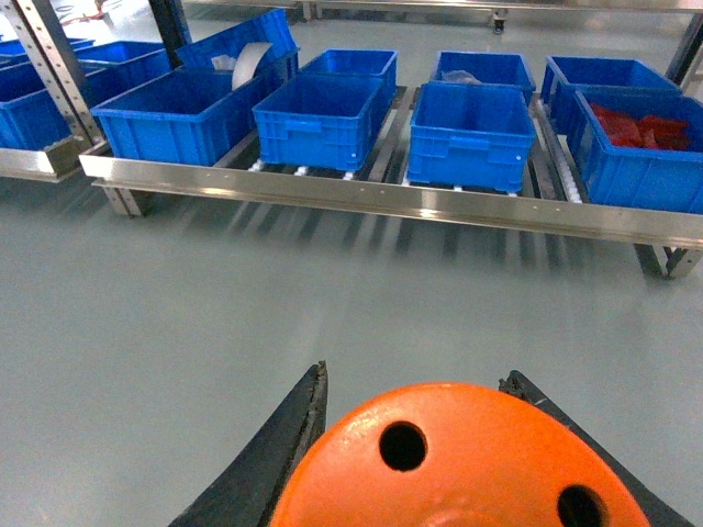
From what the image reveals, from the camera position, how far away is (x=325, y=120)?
122.8 centimetres

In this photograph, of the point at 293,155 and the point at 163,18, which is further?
the point at 163,18

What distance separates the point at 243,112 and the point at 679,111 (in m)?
1.404

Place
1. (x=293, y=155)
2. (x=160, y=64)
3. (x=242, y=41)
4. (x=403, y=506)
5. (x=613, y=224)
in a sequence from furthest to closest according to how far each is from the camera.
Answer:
(x=160, y=64)
(x=242, y=41)
(x=293, y=155)
(x=613, y=224)
(x=403, y=506)

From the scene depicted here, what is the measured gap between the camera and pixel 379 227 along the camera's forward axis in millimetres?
1645

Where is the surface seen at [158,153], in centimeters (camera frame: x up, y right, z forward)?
(36.1, -60.8, 132.2)

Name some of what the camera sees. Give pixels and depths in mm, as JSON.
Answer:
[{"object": "orange cap", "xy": [455, 460], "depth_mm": 65}]

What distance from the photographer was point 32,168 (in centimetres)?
144.9

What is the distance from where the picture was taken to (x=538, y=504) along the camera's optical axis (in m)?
0.072

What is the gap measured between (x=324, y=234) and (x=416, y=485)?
158.2cm

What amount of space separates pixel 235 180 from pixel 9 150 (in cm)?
78.8

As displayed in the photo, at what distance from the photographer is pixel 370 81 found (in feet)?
5.069

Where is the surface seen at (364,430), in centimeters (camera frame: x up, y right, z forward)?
(-2.5, 0.1, 6.9)

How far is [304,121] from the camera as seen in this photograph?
123.0cm

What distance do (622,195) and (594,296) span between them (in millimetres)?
374

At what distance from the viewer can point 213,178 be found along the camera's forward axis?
1.314 m

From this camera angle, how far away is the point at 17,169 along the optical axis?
146.5 cm
